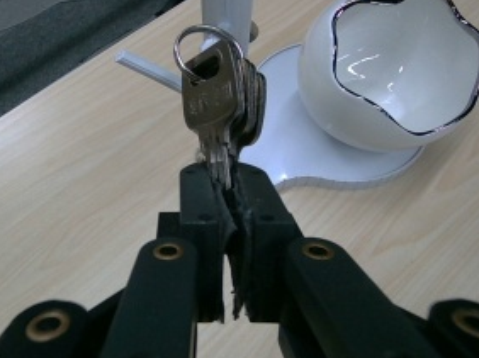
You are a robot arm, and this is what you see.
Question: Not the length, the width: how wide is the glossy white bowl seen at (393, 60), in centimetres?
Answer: ~13.7 centimetres

